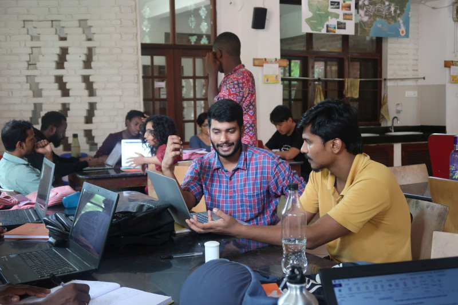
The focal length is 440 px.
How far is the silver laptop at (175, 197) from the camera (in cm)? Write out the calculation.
Edges: (151, 170), (203, 223)
Physical span ~ 33.4 cm
Span in the image = sqrt((203 - 151)**2 + (223 - 170)**2) = 74 px
Distance = focal length * physical span / span in the image = 440 * 33.4 / 74 = 198.6 cm
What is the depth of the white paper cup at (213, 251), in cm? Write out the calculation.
Edges: (212, 240), (212, 260)
Physical span ~ 6.4 cm
Span in the image = 260 - 240 = 20 px
Distance = focal length * physical span / span in the image = 440 * 6.4 / 20 = 140.8 cm
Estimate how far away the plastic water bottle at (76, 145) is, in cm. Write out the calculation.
Edges: (76, 133), (76, 157)
Physical span ~ 28.3 cm
Span in the image = 157 - 133 = 24 px
Distance = focal length * physical span / span in the image = 440 * 28.3 / 24 = 518.8 cm
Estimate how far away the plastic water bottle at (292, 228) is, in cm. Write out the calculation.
Edges: (293, 182), (294, 266)
Physical span ~ 30.5 cm
Span in the image = sqrt((294 - 293)**2 + (266 - 182)**2) = 84 px
Distance = focal length * physical span / span in the image = 440 * 30.5 / 84 = 159.8 cm
